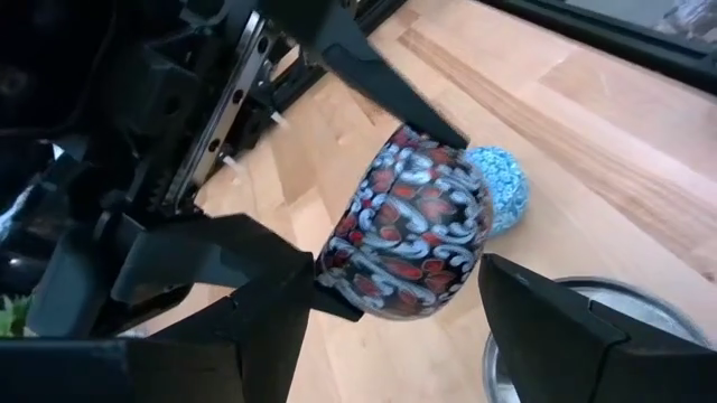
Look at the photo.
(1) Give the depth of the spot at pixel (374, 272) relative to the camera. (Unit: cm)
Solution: 11.1
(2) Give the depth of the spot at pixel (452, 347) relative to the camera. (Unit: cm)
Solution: 25.2
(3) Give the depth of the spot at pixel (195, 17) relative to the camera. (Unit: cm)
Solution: 11.3
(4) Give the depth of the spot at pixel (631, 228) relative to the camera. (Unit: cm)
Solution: 22.6
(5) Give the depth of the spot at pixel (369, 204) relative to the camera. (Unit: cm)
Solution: 10.9
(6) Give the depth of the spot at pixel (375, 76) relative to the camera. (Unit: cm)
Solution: 11.5
